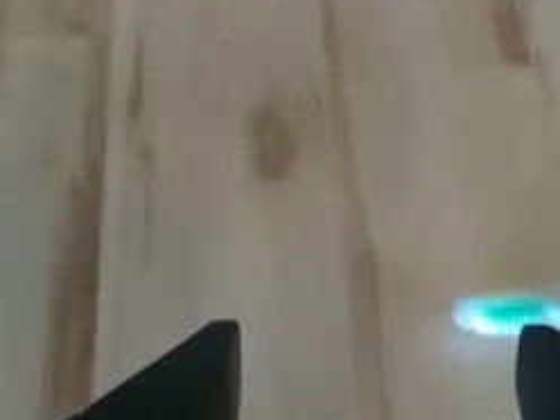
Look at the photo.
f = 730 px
Input: From the camera, how far is pixel (147, 107), in m?
Output: 0.292
Input: How far is pixel (364, 30) from where the picture was taken, in m?
Output: 0.313
Input: What depth would a depth sensor at the camera report for pixel (59, 123), in m?
Output: 0.289
Input: In the actual world, pixel (423, 303) is how far from pixel (443, 12), in m?
Output: 0.136
Input: Please tell me the depth of pixel (423, 303) as seen from the camera. Report lengths in m.
Output: 0.256
Input: Is pixel (226, 46) less than 0.1 metres away from where the picture was taken? (yes/no)
Output: no
Input: Would you say pixel (357, 98) sits under 0.12 metres away from the camera? (yes/no)
Output: no
Input: If I'm looking through this camera, how far away is pixel (443, 12), in m?
Output: 0.319
